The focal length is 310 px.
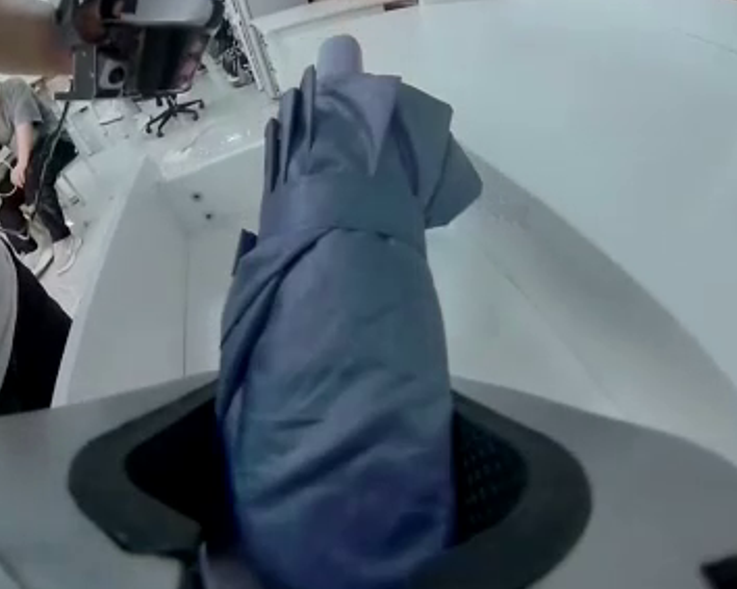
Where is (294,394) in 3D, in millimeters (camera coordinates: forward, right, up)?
(82, -19, -27)

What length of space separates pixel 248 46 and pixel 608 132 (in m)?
2.83

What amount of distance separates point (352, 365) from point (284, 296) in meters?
0.03

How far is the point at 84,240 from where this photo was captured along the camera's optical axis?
1501 mm

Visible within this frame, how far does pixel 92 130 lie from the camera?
7.120 ft

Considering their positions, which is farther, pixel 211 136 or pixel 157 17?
pixel 211 136

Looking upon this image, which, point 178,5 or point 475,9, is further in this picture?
point 475,9

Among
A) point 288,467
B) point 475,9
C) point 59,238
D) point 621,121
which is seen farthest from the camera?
point 59,238

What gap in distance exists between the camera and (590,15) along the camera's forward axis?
37.6 centimetres

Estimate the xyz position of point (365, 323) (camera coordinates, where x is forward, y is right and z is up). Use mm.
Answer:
(87, -1, -8)

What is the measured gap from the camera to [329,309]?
8.6cm

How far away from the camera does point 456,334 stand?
232mm

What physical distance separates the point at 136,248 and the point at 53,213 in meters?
1.97

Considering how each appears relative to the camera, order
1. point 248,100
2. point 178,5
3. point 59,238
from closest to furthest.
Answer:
point 178,5 < point 59,238 < point 248,100

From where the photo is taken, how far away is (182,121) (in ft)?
7.67

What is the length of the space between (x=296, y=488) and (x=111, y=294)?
194 mm

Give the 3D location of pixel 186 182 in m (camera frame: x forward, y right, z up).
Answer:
(0.292, -0.200, 0.116)

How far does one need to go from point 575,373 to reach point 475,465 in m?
0.15

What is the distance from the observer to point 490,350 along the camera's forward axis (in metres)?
0.22

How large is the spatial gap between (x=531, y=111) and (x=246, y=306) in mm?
242

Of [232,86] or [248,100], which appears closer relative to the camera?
[248,100]

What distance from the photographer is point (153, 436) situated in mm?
67

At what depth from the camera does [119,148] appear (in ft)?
7.45
